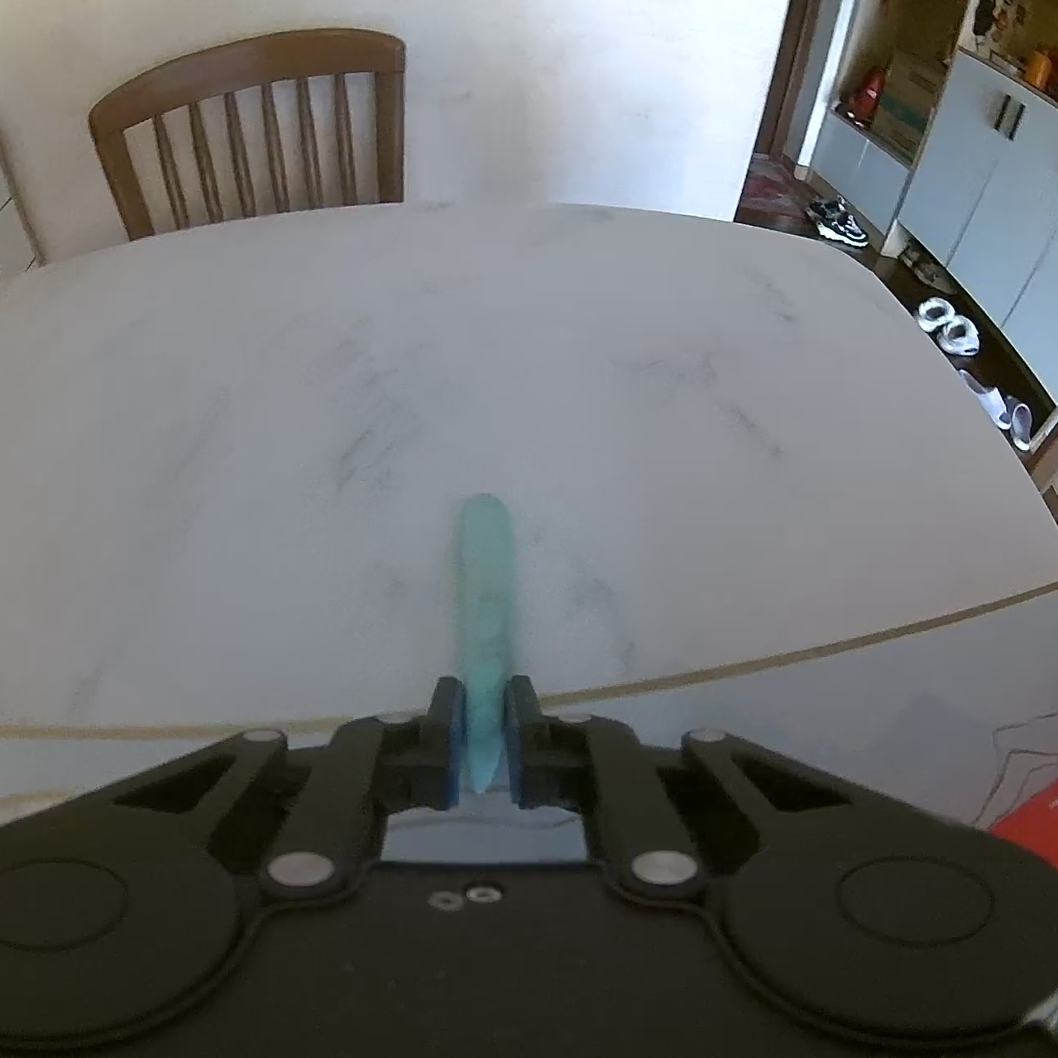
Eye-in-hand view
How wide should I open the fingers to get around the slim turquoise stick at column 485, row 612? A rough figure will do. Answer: roughly 14 mm
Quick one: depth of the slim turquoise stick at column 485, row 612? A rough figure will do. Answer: roughly 176 mm
